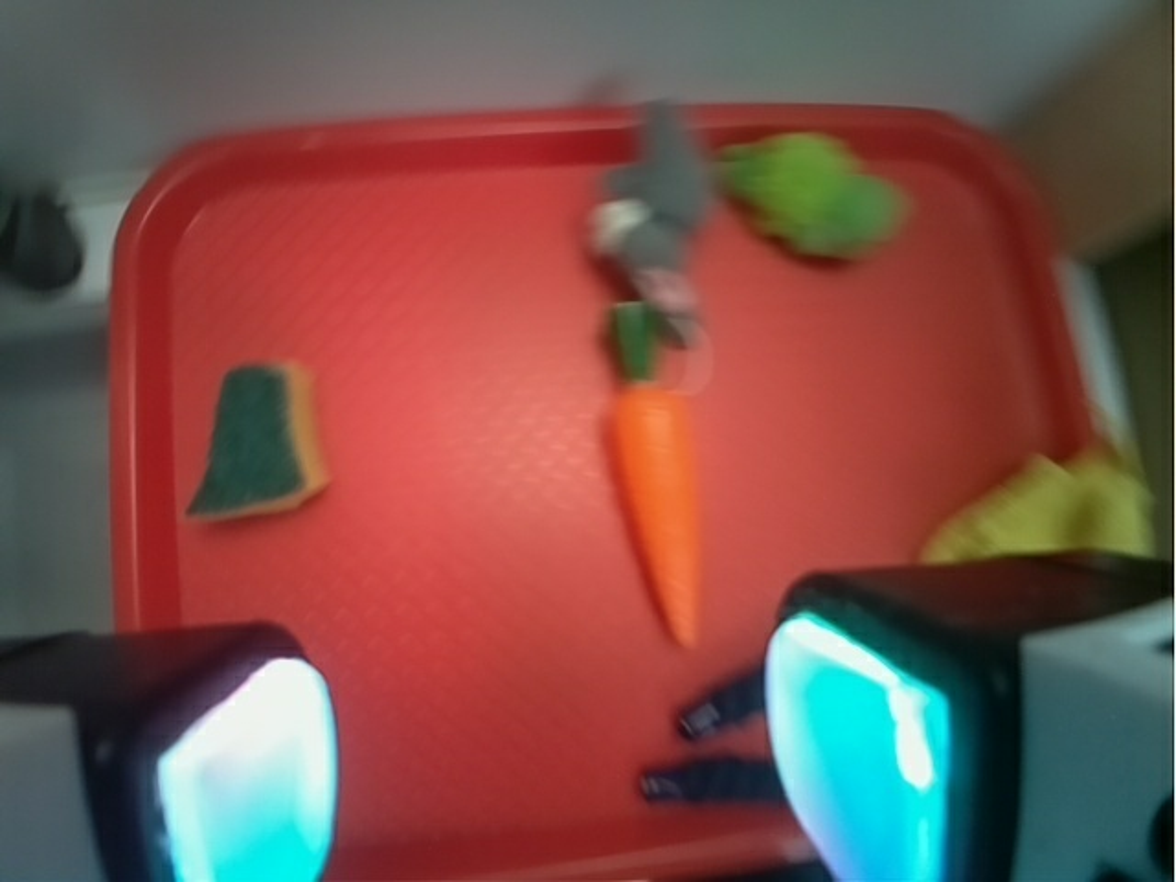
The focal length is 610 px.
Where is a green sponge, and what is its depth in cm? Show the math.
Pixel: (267, 467)
Edge pixels: (240, 368), (259, 512)
Size in the image = √((259 − 240)² + (512 − 368)²) = 145 px
Actual size ≈ 5.1 cm
Distance = focal length × actual size ÷ size in the image = 610 × 5.1 ÷ 145 = 21.5 cm
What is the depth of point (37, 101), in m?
0.21
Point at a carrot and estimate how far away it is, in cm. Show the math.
Pixel: (651, 421)
Edge pixels: (647, 385), (675, 638)
Size in the image = √((675 − 647)² + (638 − 385)²) = 255 px
Actual size ≈ 9.7 cm
Distance = focal length × actual size ÷ size in the image = 610 × 9.7 ÷ 255 = 23.2 cm
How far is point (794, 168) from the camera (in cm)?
24.6
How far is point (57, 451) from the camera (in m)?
0.23
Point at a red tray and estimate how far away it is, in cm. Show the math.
Pixel: (460, 587)
Edge pixels: (115, 505), (993, 482)
Size in the image = √((993 − 115)² + (505 − 482)²) = 878 px
Actual size ≈ 35.6 cm
Distance = focal length × actual size ÷ size in the image = 610 × 35.6 ÷ 878 = 24.7 cm
